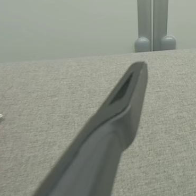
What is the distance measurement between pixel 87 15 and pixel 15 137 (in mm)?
425

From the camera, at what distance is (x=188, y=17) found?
60.8 cm

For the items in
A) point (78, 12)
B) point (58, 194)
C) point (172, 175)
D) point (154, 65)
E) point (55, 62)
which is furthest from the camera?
point (78, 12)

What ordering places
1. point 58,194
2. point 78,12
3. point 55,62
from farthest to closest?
1. point 78,12
2. point 55,62
3. point 58,194

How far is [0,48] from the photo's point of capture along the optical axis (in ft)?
2.21

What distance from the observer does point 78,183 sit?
69mm

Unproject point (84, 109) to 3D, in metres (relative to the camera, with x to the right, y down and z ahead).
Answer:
(-0.011, 0.010, 0.270)

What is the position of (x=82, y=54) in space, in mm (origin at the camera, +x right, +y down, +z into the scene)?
(-38, -108, 680)

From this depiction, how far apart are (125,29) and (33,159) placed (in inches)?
18.38

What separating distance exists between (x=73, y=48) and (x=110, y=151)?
0.61m

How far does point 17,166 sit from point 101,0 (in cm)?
45.4

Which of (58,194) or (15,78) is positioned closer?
(58,194)

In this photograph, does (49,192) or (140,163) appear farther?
(140,163)

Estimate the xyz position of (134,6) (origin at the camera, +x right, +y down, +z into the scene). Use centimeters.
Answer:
(7.8, -21.3, 59.8)

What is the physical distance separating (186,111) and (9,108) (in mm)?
167

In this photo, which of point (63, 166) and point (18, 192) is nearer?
point (63, 166)

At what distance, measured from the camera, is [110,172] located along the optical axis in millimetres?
79

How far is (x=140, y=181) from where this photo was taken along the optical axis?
7.85 inches

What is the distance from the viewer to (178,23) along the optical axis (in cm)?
61.9

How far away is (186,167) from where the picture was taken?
200mm

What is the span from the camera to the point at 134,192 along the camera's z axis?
19.4 centimetres

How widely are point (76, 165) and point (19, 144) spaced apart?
0.610 feet

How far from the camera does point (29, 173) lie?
22.4 centimetres
